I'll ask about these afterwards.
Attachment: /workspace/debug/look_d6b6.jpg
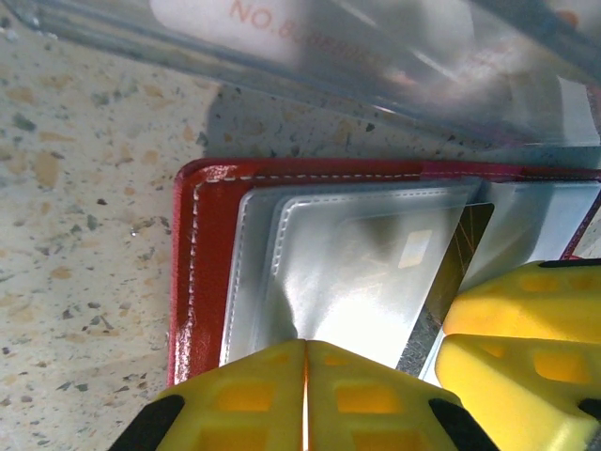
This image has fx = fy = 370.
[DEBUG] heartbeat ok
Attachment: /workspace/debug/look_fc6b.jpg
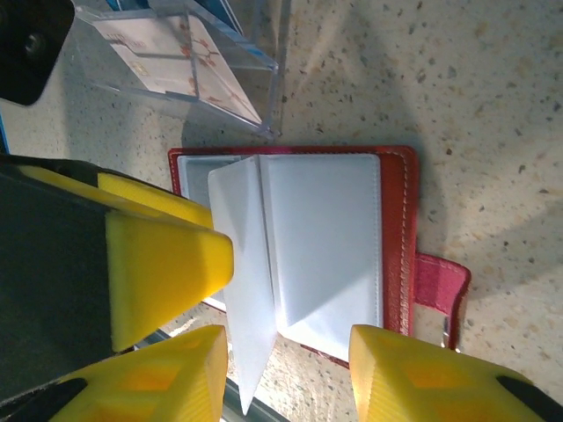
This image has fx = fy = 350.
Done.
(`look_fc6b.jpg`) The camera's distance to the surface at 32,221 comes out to 0.078 meters.
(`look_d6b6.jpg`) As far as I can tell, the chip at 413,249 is 0.094 meters from the camera.
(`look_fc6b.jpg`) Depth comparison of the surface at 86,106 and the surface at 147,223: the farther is the surface at 86,106.
